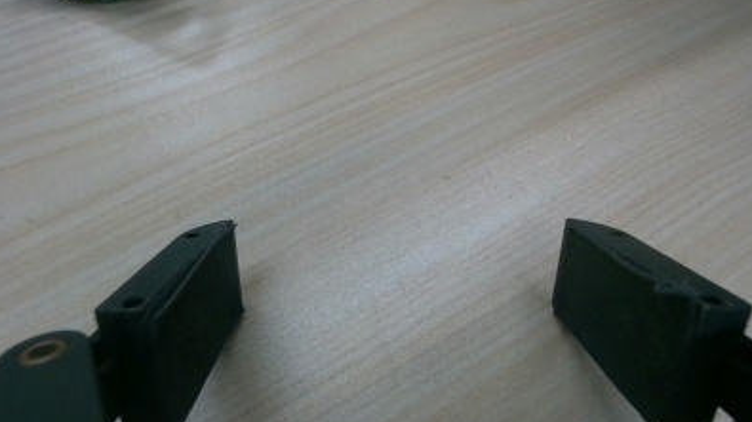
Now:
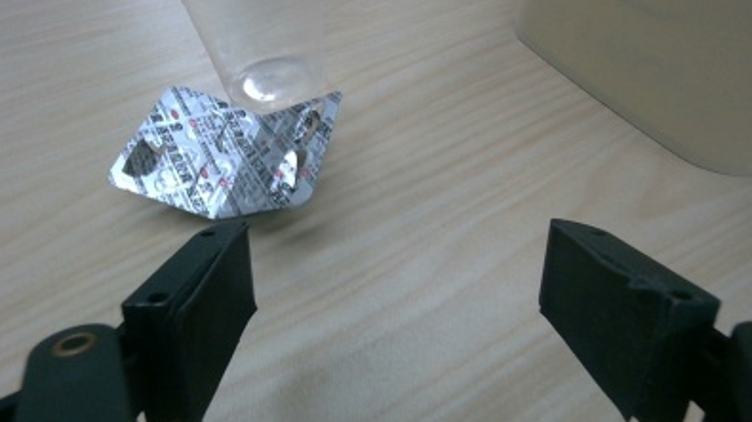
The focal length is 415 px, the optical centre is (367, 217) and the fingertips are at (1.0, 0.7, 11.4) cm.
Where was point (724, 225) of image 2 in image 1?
[583, 5]
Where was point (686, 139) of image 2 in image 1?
out of view
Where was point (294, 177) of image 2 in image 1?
out of view
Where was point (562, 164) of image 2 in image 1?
out of view
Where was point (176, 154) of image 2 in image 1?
out of view
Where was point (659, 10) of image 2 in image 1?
out of view
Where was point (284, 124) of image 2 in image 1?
out of view
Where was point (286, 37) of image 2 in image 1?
out of view
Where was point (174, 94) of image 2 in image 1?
out of view
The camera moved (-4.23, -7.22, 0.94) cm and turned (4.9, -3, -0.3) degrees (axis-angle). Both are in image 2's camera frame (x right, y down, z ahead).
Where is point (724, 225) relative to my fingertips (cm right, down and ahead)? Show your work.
Match in image 1: (583, 5)
Lens distortion: small
Corrected for the turn = (583, 5) rotated by (-4.9, 3, 0.3) degrees = (603, 44)
Disparity in y = 44 - 225 = -181 px
Pixels from centre = 44 - 217 = -173 px
Depth = (focal length × move down - pixels from centre × move ahead) / disparity = (415 × (-7.22) - (-173) × 0.94) / (-181) = (-2996.3 - (-162.62)) / (-181) = -2833.68 / (-181) = 15.7 cm
Right of the camera ≈ 13.7 cm
Down from the camera ≈ 0.3 cm
Offset = (right, down, depth) - fingertips = (13.7, 0.3, 15.7) - (1.0, 0.7, 11.4) = (12.7, -0.4, 4.3) cm
If I closed now, would that point be between the fingertips? no
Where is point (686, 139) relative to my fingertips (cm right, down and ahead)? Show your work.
Match in image 1: out of view, so can't triangulate
Estimated depth ≈ 16.7 cm
Right of the camera ≈ 13.0 cm
Down from the camera ≈ -3.2 cm
Offset = (right, down, depth) - fingertips = (13.0, -3.2, 16.7) - (1.0, 0.7, 11.4) = (12.0, -3.9, 5.3) cm
If I closed now, would that point be between the fingertips? no
